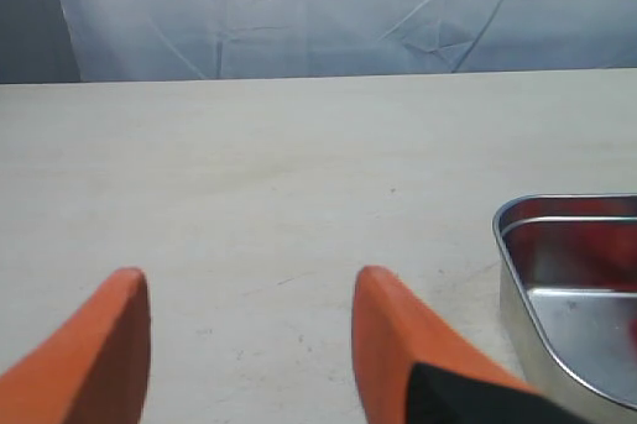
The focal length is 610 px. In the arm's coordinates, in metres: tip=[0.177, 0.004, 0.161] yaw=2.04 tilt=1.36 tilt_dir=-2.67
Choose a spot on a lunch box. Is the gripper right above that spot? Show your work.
Lunch box: pixel (574, 298)
Where the gripper would land: below the image
Offset right in the image ≈ 0.196 m
Offset up in the image ≈ 0.183 m
Image right, in the arm's axes = (cos(yaw), sin(yaw)) = (cos(2.04), sin(2.04)) = (-0.452, 0.892)
Image up, in the arm's axes = (-sin(yaw), cos(yaw)) = (-0.892, -0.452)
Move = offset right × image right + offset up × image up = 0.196 × (-0.452, 0.892) + 0.183 × (-0.892, -0.452) = (-0.252, 0.092) m
New position = tip + move = (0.177, 0.004) + (-0.252, 0.092) = (-0.075, 0.096) m
Length of the move = √((-0.252)² + 0.092²) = 0.268 m
Lined up (within 0.02 m)? 0.268 ≥ 0.02, so no
